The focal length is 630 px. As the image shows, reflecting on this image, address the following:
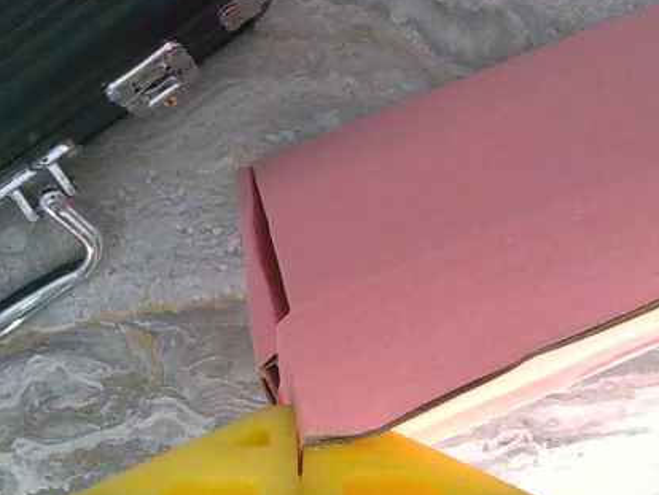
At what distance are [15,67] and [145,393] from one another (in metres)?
0.125

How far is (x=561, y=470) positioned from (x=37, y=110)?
216 mm

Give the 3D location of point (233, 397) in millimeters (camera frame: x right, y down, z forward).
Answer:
(-36, 55, 231)

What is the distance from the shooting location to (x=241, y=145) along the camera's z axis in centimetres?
22.7

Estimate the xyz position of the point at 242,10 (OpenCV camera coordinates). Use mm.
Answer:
(-27, -74, 189)

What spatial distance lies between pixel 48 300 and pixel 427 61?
163 mm

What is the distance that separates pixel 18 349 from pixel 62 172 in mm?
76

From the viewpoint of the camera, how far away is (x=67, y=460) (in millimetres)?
230

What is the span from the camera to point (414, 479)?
0.236 ft

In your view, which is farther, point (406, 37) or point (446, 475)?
point (406, 37)

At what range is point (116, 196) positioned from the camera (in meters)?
0.227

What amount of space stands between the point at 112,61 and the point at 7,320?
107mm

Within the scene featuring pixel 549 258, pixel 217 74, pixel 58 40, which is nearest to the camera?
pixel 549 258

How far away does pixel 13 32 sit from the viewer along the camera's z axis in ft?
0.524

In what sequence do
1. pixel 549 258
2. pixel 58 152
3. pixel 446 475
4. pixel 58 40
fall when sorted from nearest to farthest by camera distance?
pixel 446 475, pixel 549 258, pixel 58 40, pixel 58 152

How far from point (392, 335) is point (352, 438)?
0.018m

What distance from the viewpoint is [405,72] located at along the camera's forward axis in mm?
229

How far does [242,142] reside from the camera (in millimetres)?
227

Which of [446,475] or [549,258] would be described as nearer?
[446,475]

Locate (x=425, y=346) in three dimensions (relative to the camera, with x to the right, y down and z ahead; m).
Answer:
(0.013, 0.014, 0.089)

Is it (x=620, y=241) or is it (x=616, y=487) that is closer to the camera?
(x=620, y=241)

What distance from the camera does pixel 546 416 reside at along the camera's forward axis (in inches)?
9.31

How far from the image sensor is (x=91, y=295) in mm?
228
